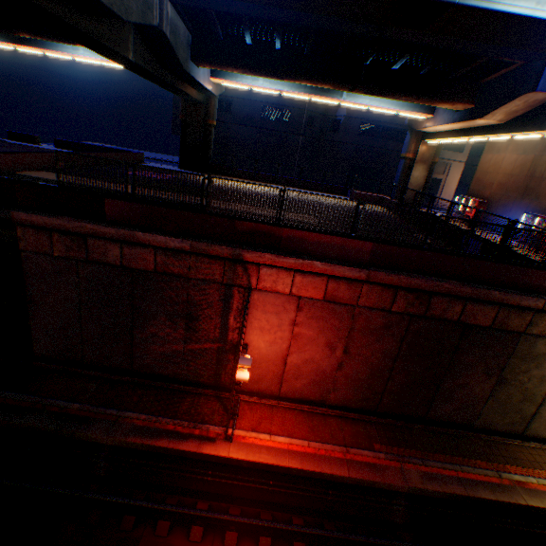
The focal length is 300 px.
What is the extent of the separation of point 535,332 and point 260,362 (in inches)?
392

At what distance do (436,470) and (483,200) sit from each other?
2357 cm

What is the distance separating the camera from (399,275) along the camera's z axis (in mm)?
10233

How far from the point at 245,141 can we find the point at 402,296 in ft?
113

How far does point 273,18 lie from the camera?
566 inches

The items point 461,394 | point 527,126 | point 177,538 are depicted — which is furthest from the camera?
point 527,126

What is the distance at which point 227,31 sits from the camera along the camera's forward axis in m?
17.1

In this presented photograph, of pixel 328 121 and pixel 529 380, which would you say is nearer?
pixel 529 380

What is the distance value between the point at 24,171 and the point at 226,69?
13535mm

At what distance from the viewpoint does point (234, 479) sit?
33.9ft

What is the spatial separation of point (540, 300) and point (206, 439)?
40.2 feet

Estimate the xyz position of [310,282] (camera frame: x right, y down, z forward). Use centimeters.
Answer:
(130, 33, 1061)

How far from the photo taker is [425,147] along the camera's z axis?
93.2 ft

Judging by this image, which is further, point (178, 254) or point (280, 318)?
point (280, 318)

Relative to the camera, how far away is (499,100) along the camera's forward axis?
1635 cm

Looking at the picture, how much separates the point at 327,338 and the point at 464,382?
18.6 feet

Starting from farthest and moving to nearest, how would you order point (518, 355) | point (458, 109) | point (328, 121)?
point (328, 121) > point (458, 109) > point (518, 355)

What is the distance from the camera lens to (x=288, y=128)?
3831cm

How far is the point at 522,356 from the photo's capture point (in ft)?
37.7

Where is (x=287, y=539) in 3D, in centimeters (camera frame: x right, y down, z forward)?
(43, 798, 940)

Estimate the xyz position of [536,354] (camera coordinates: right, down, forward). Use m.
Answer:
(9.64, 2.95, 11.43)

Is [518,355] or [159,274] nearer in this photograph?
[159,274]

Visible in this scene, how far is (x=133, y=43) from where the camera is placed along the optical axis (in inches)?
555
